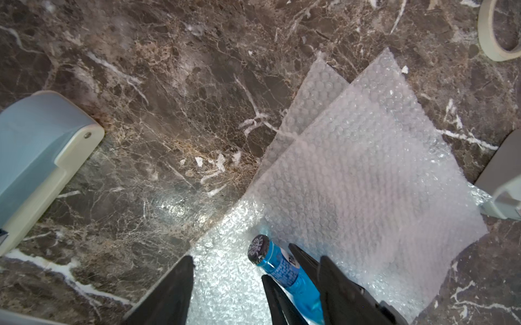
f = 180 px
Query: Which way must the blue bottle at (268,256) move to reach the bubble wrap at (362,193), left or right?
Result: right
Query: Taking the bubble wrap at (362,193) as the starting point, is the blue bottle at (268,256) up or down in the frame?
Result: down
